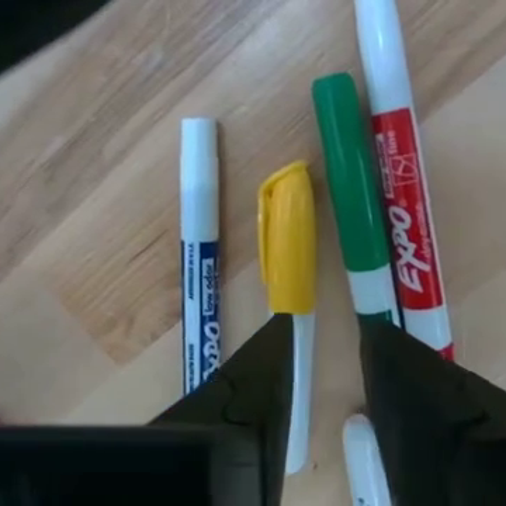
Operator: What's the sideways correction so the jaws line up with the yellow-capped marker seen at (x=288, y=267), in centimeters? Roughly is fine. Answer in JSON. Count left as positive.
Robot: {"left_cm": 1}
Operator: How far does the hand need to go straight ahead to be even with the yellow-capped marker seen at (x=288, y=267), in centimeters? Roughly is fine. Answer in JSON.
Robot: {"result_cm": 1}
